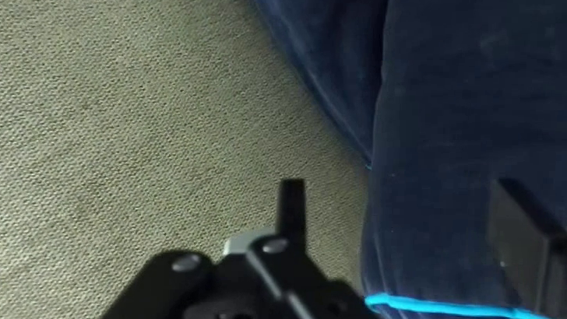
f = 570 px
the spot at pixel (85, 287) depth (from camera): 412 millimetres.
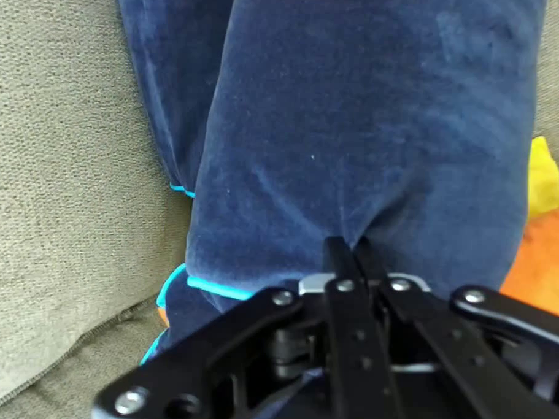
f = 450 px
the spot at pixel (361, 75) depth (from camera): 173 millimetres.
